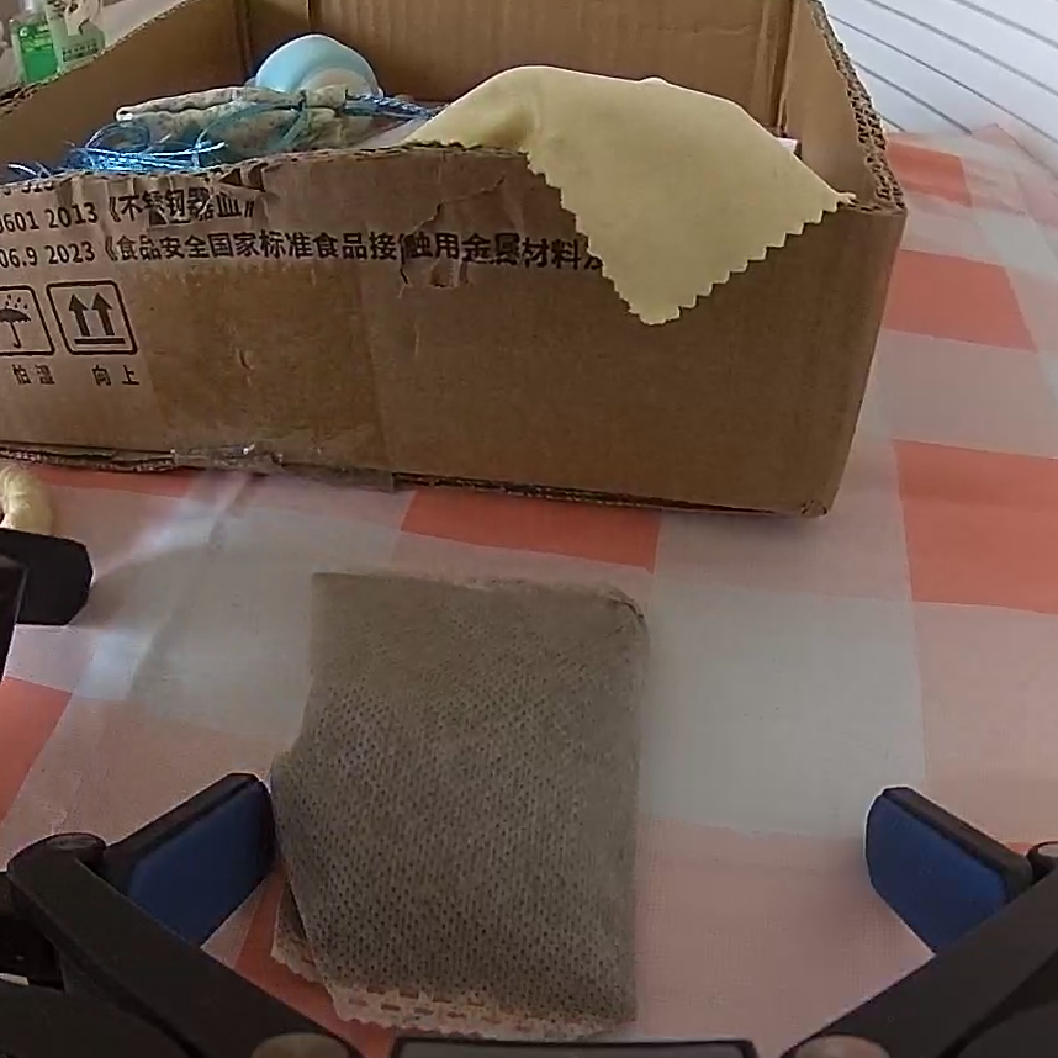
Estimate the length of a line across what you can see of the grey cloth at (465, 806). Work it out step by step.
True size ≈ 5.8 cm
Edge pixels: (276, 801), (636, 812)
Size in the image = √((636 - 276)² + (812 - 801)²) = 360 px
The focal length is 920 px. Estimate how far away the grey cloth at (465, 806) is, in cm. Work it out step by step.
Depth = focal length × true size / size in the image = 920 × 5.8 / 360 = 14.8 cm
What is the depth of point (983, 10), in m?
0.40
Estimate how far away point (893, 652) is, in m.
0.18
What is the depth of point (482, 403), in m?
0.18
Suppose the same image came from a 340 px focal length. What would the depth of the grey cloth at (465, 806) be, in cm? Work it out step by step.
Depth = focal length × true size / size in the image = 340 × 5.8 / 360 = 5.5 cm
